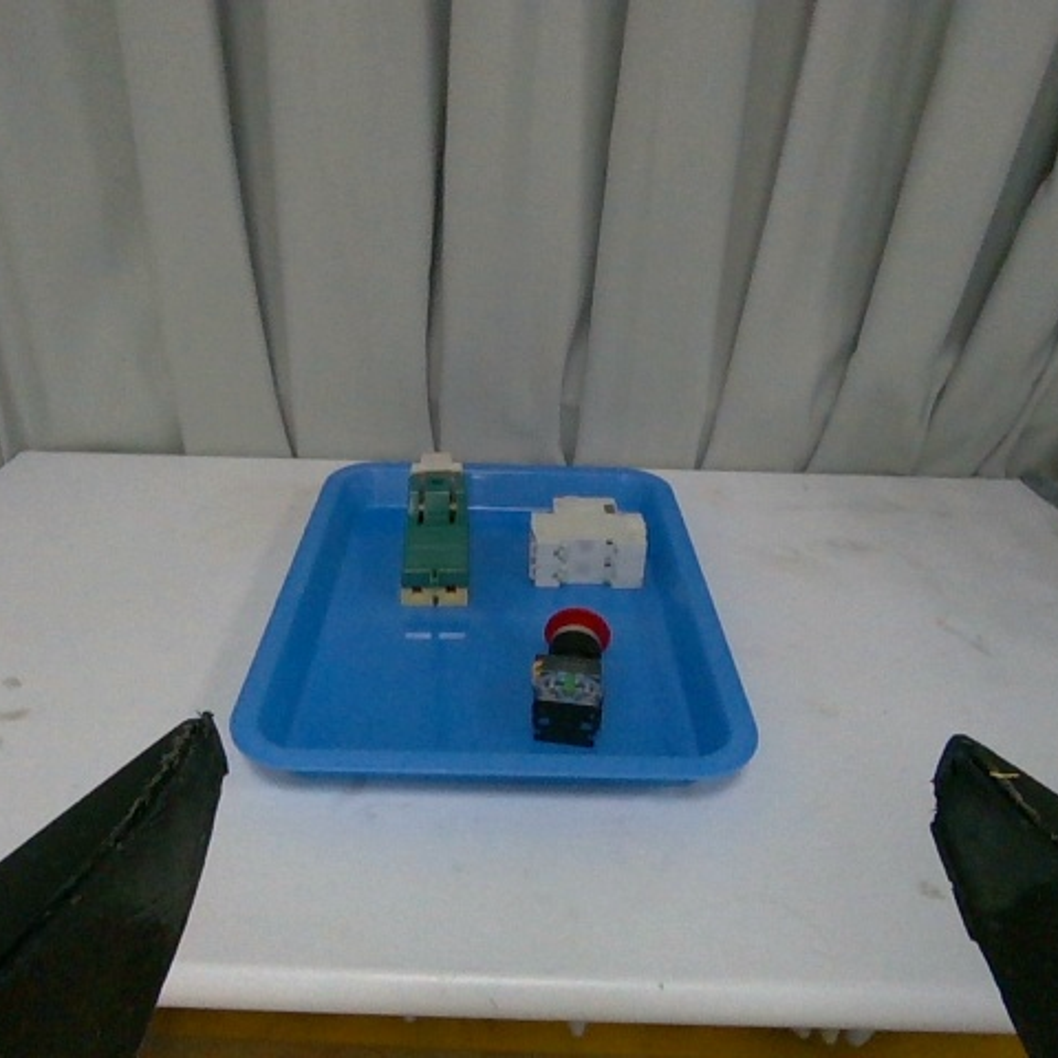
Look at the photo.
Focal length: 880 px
- Could you estimate how far the white table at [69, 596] is from the camera?
A. 0.588 meters B. 0.282 meters C. 1.227 meters D. 0.135 meters
- A
- Can I get the width of the green-and-cream switch?
A. 0.020 meters B. 0.178 meters C. 0.086 meters D. 0.041 meters
- D
- Camera distance of the green-and-cream switch?
A. 0.593 meters B. 0.406 meters
- A
- For this image, determine the depth of the button.
A. 0.293 meters B. 0.733 meters C. 0.463 meters
- C
- Does the white component have a width larger than 0.11 meters?
A. Yes B. No
- B
- How far from the camera would you say the white component is?
A. 0.895 meters B. 0.583 meters
- B
